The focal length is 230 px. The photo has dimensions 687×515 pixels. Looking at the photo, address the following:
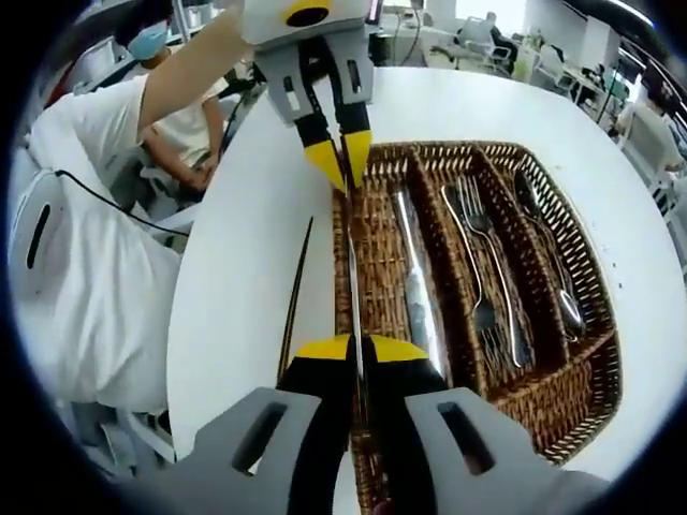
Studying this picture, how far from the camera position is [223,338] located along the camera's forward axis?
181 mm

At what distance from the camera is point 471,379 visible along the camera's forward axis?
0.115m

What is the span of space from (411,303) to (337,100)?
0.560 feet

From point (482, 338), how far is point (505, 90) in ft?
2.197

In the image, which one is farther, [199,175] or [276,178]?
[199,175]

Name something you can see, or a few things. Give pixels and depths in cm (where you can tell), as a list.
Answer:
- knife (413, 274): 19.2 cm
- white shirt (86, 268)
- brown wicker tray (601, 322)
- round white table (247, 215): 26.0 cm
- thin brown stick (296, 287): 20.6 cm

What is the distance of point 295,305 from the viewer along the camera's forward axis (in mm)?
196

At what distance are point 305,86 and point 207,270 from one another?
21.9cm

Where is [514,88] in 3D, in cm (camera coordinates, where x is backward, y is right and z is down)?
(-46.8, 49.9, -47.7)

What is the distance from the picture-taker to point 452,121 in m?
0.337

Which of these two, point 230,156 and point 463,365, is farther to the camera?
point 230,156

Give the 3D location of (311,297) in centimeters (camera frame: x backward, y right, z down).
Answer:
(-19.9, -4.0, 5.3)

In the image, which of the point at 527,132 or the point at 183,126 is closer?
the point at 527,132

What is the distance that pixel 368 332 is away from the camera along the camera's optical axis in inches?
6.71

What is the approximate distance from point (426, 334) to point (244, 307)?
0.169 meters

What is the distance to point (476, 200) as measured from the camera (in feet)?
0.742

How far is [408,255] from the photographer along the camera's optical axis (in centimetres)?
20.3

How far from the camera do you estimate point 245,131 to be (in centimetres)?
38.6
